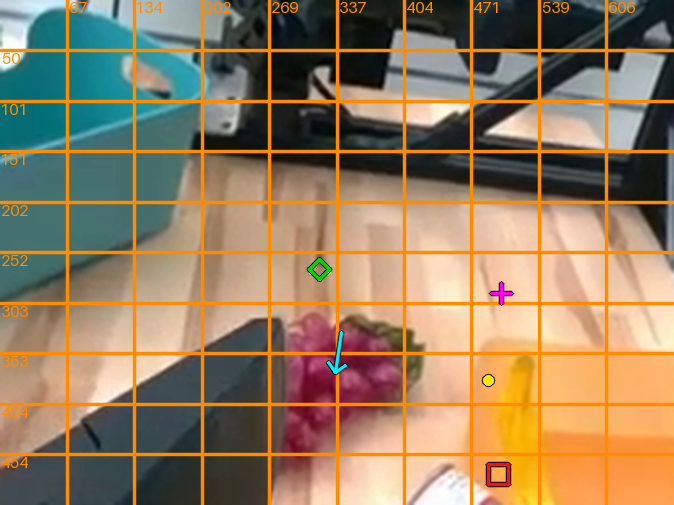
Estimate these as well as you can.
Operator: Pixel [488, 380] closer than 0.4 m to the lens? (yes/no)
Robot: no
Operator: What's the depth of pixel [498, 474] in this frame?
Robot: about 0.465 m
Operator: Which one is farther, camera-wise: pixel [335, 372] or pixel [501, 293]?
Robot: pixel [501, 293]
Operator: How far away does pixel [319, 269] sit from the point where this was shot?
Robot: about 0.668 m
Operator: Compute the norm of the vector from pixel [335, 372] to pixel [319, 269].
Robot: about 0.161 m
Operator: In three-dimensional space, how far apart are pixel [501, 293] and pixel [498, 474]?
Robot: about 0.230 m
